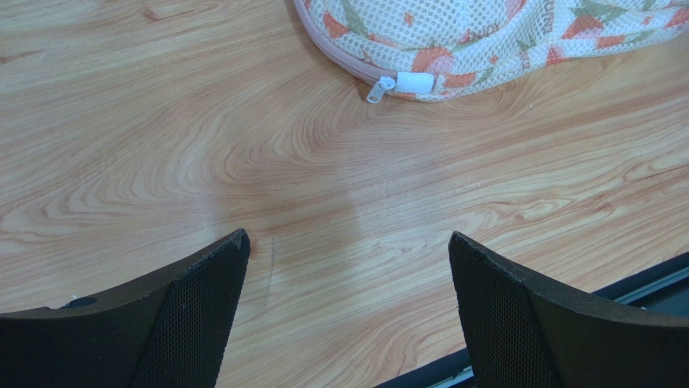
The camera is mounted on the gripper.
[request] Based on the image, should the gripper go left or right to retreat from the zipper located at 388,80?
[reply] left
[request] Horizontally speaking, would a leftward step take the gripper away from the laundry bag located at 434,50? (yes/no)
[reply] yes
[request] Does pushing the gripper 200 mm ahead make its fingertips undershoot the zipper located at 388,80? (yes/no)
[reply] no
